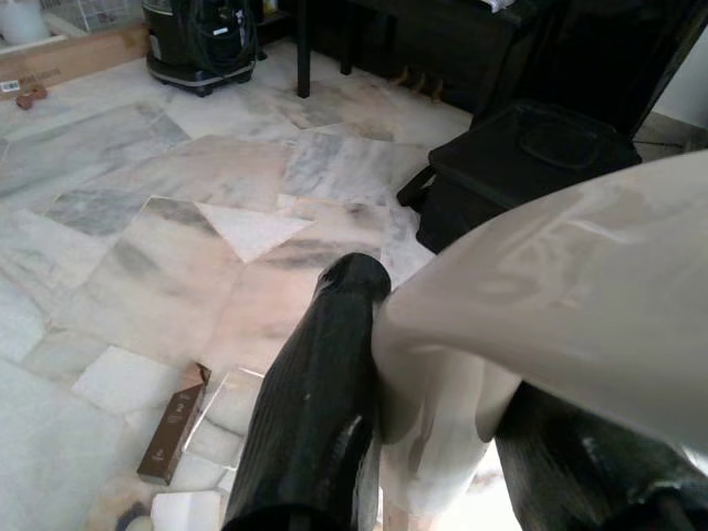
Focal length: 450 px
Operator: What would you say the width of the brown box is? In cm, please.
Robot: ~5.4 centimeters
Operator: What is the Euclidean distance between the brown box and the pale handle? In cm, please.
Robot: ~78.2 centimeters
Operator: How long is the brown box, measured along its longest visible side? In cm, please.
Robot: ~20.3 centimeters
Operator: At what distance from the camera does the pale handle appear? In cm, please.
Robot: ~8.1 centimeters
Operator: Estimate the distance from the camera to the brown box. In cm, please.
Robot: ~73.0 centimeters
